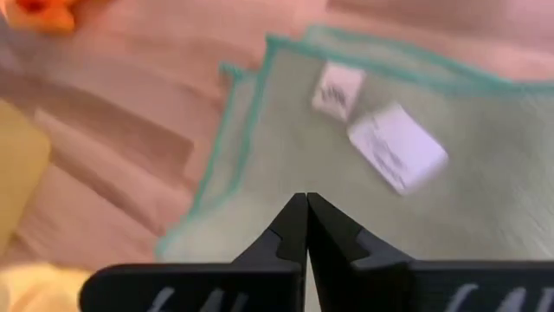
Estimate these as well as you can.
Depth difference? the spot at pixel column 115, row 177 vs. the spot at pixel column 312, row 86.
Depth difference is 58 millimeters.

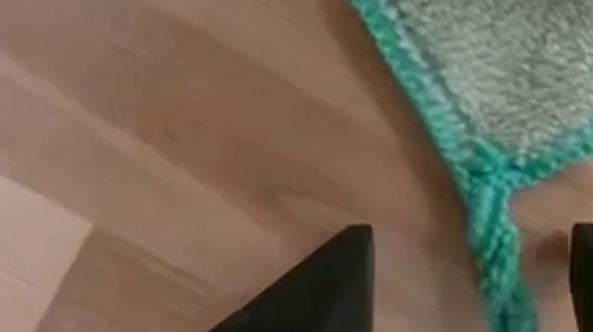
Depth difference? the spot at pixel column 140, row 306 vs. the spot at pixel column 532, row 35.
Depth difference is 22 millimeters.

